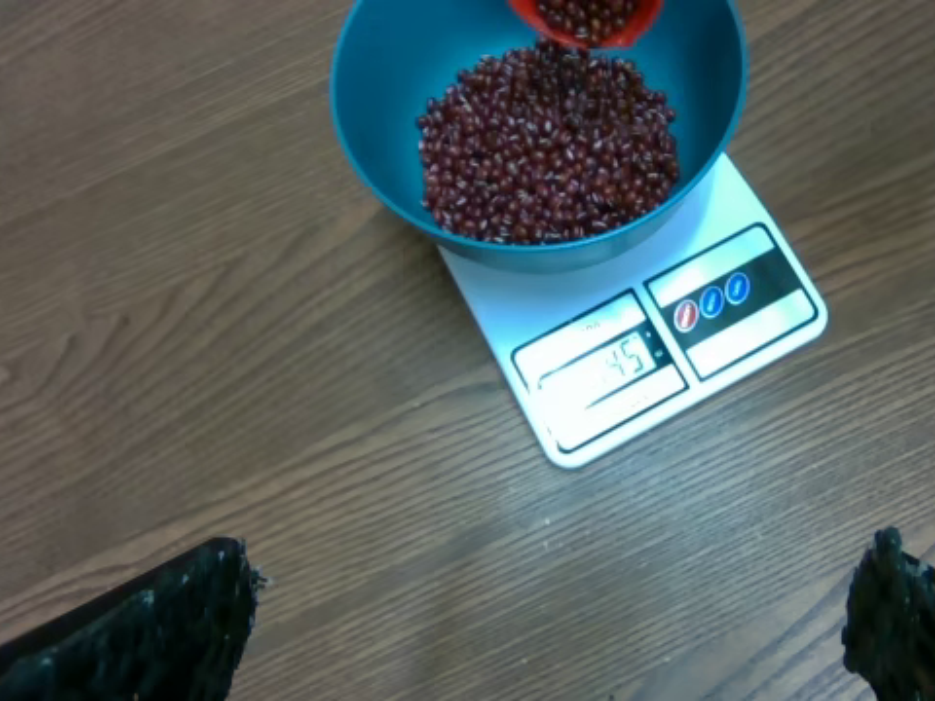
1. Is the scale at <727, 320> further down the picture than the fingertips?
No
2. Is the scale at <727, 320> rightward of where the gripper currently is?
Yes
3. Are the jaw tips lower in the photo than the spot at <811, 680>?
No
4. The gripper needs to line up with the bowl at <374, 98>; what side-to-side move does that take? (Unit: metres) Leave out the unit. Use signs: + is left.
0.083
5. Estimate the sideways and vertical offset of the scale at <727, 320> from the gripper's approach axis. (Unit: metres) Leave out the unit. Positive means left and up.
(-0.080, -0.048)
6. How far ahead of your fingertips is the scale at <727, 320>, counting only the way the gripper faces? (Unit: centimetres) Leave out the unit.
21.0
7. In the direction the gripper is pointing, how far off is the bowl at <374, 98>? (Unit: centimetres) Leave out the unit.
23.0
